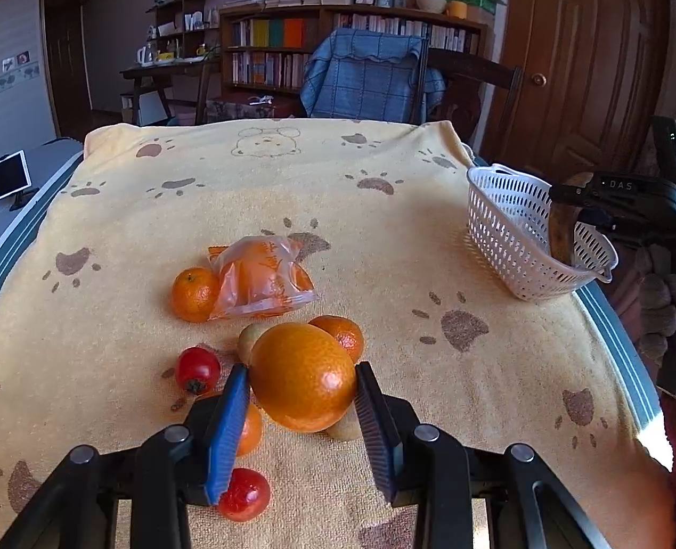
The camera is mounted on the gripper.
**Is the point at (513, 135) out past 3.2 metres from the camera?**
Nope

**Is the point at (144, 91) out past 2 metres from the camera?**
Yep

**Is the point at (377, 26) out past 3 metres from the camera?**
Nope

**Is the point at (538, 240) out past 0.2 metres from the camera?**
Yep

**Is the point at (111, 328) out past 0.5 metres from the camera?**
Nope

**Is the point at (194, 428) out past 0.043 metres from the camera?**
Yep

